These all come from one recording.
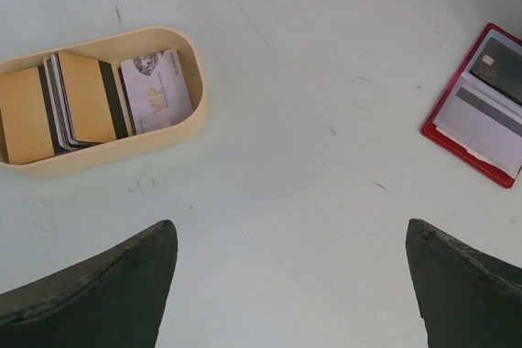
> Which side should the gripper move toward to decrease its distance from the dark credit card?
right
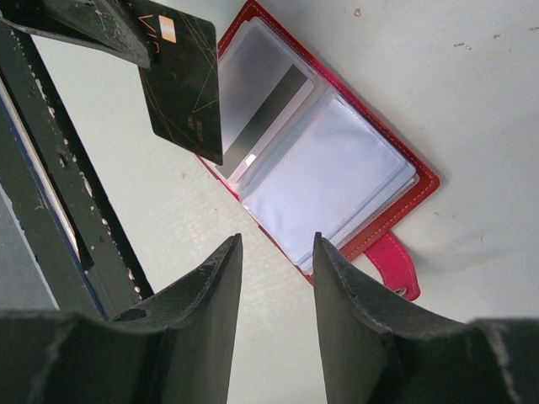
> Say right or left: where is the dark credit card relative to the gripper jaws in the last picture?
left
